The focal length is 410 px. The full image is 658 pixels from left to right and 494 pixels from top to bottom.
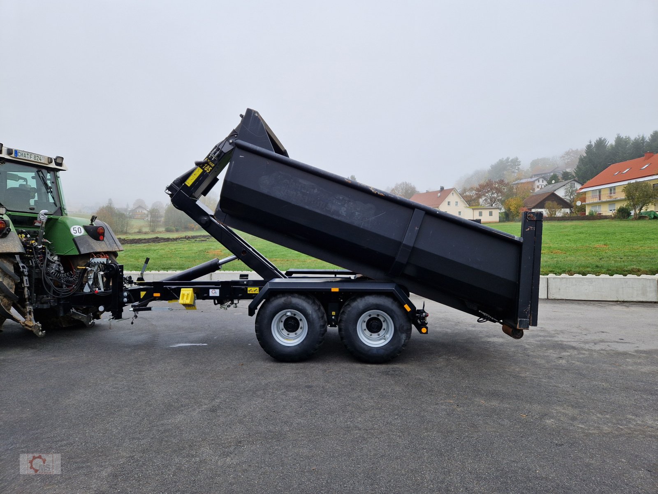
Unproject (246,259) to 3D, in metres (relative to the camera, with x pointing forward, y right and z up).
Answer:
(6.17, -1.22, -0.19)

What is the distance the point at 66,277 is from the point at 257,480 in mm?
5262

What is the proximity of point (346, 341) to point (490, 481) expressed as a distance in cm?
273

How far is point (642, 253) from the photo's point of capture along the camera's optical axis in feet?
40.4

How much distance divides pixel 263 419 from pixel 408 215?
2.95 m

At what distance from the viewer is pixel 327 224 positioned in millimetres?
5320

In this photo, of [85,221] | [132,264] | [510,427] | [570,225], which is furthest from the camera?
[570,225]

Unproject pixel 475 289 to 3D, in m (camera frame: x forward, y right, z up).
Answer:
(5.35, 1.89, -0.55)

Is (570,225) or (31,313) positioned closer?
(31,313)

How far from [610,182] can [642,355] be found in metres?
28.4

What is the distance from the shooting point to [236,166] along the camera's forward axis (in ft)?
17.5

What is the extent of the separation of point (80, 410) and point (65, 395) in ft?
1.71

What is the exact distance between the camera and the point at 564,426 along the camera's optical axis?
3.68m

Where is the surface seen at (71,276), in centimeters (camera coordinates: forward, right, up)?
(659, -410, -47)

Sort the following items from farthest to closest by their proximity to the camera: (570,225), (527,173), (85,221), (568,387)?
(527,173)
(570,225)
(85,221)
(568,387)

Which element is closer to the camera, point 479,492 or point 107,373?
point 479,492

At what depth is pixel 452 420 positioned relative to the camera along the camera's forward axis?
3771 mm

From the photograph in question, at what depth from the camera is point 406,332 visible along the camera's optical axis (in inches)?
212

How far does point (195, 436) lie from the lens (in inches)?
136

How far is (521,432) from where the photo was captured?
355 centimetres

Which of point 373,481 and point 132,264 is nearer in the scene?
point 373,481

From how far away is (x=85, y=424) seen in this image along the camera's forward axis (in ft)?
12.1

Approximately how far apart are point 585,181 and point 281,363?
2004 inches
